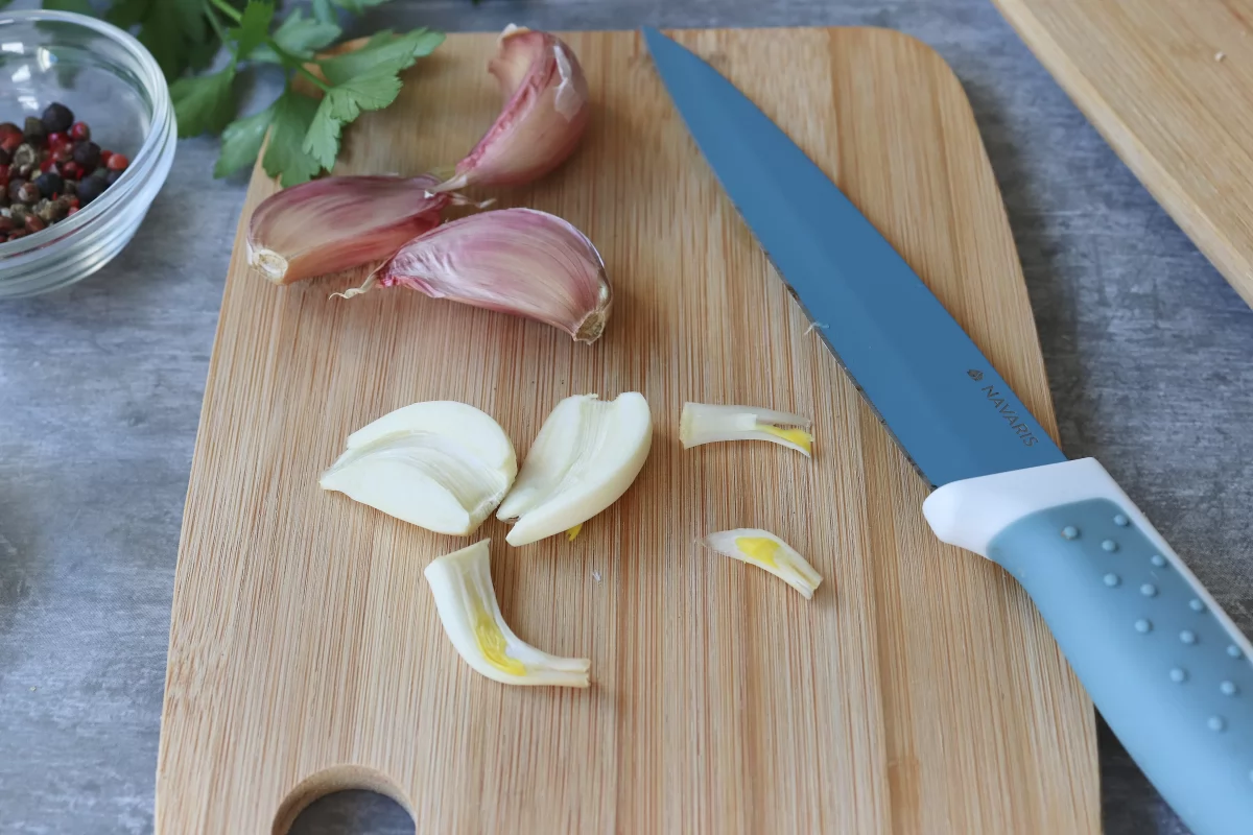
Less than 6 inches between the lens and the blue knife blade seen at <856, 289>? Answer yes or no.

no

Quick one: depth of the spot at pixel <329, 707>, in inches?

8 inches

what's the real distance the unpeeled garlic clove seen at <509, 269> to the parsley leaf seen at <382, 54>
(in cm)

6 centimetres

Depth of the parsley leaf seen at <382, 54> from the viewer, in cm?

25 centimetres

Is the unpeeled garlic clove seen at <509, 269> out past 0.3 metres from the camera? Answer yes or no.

no

